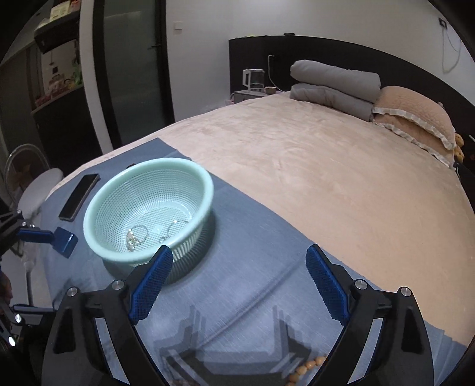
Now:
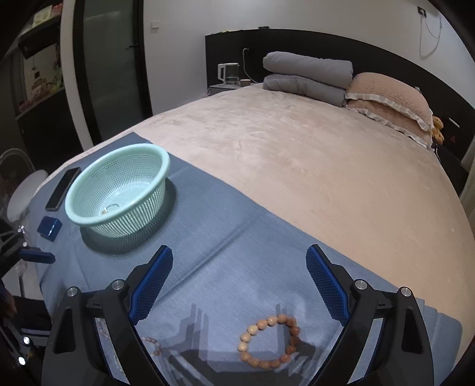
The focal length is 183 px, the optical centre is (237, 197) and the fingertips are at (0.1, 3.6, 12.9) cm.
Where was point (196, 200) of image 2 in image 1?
[241, 230]
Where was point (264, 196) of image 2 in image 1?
[313, 229]
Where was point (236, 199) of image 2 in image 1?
[285, 231]
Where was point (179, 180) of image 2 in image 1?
[217, 203]
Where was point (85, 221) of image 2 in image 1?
[109, 256]
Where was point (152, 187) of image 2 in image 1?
[199, 221]
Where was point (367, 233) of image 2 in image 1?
[404, 267]
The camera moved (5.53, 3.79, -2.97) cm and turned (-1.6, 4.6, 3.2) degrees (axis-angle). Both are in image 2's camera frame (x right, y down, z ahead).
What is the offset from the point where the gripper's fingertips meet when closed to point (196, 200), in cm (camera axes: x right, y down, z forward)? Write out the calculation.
Match in image 1: (241, 230)
Lens distortion: small
Corrected for the turn = (241, 230) rotated by (1.6, -4.6, -3.2) degrees = (228, 225)
Shift in x = 228 - 196 = 32 px
Pixels from centre = 228 - 237 = -9 px
Depth = (focal length * move right - pixels from centre * move ahead) / shift = (183 * 5.53 - (-9) * (-2.97)) / 32 = (1011.99 - 26.73) / 32 = 985.26 / 32 = 30.8 cm
Right of the camera = (x - centre x) * depth / focal length = (196 - 237) * 30.8 / 183 = -6.9 cm
Down from the camera = (y - centre y) * depth / focal length = (200 - 197) * 30.8 / 183 = 0.5 cm
From the fingertips = (right, down, depth) - fingertips = (-6.9, 0.5, 30.8) - (0.1, 3.6, 12.9) = (-7.0, -3.1, 17.9) cm
Would the fingertips close on that exact spot? no
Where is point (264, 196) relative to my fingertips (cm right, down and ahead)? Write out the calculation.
Match in image 1: (313, 229)
Lens distortion: too large to triangulate
Estimated depth ≈ 31.7 cm
Right of the camera = (x - centre x) * depth / focal length = (264 - 237) * 31.7 / 183 = 4.7 cm
Down from the camera = (y - centre y) * depth / focal length = (196 - 197) * 31.7 / 183 = -0.2 cm
From the fingertips = (right, down, depth) - fingertips = (4.7, -0.2, 31.7) - (0.1, 3.6, 12.9) = (4.6, -3.8, 18.8) cm
Would the fingertips close on that exact spot? no
